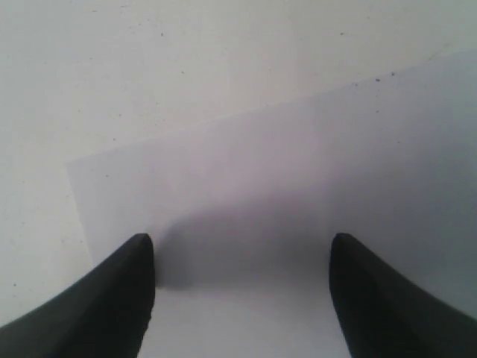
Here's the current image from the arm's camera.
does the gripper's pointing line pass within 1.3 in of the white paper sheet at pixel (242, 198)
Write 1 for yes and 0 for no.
1

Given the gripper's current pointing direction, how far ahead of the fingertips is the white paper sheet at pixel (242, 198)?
around 1.6 cm

